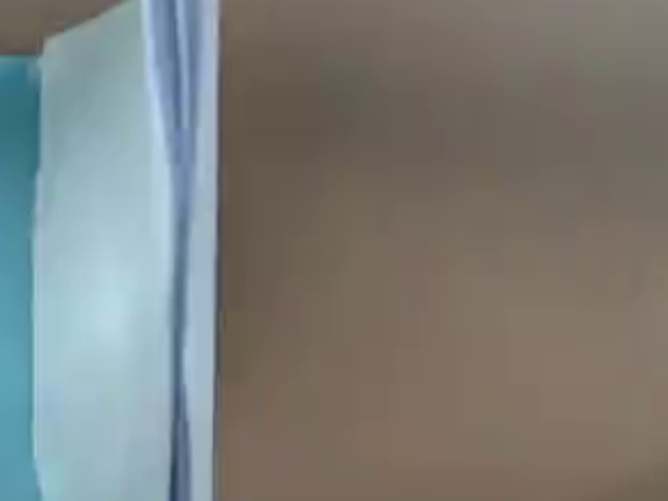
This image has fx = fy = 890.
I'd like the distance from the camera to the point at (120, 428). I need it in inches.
10.7
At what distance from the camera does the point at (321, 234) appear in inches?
16.1
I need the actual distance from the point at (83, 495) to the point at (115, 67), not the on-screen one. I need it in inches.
5.6
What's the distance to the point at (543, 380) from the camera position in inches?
17.8
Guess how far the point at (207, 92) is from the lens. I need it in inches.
4.6
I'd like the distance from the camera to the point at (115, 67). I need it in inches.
10.5
